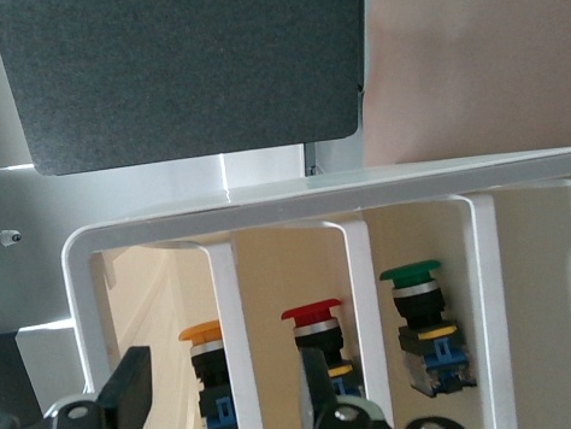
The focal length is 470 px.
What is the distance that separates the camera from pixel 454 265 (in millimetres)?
281

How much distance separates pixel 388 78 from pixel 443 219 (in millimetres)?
339

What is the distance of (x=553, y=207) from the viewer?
0.902 ft

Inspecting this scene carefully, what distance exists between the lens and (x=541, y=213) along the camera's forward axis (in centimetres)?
27.8

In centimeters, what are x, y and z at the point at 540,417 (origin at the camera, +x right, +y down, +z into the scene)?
(16.0, 12.8, 30.6)

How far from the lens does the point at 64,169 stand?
2510mm

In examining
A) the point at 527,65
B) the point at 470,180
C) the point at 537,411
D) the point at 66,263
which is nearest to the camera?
the point at 66,263

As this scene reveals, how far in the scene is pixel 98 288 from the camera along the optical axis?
211 mm

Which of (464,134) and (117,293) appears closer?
(117,293)

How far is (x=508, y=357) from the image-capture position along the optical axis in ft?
0.823

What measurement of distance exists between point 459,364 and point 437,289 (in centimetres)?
4.5

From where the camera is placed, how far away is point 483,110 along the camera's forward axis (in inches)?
15.29

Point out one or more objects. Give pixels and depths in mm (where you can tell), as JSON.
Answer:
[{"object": "top drawer", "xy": [152, 304]}, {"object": "red-capped button", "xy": [311, 321], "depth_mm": 286}, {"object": "orange-yellow button", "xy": [204, 353], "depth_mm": 279}]

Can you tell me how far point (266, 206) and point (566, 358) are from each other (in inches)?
8.40

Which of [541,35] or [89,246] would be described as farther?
[541,35]

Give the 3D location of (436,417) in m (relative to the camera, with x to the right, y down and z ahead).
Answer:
(0.036, 0.049, 0.115)

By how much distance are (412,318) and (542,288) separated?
77 millimetres

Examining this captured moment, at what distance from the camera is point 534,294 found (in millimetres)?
288
